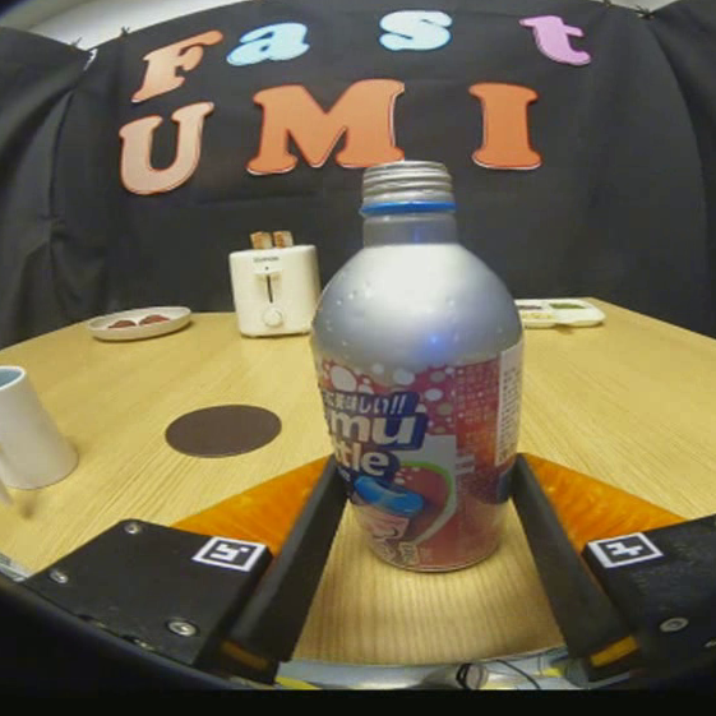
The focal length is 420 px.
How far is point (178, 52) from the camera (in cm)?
70.2
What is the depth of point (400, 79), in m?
0.800
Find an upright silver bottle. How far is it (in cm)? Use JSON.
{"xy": [416, 377], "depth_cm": 10.6}
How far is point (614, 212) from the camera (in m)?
0.866
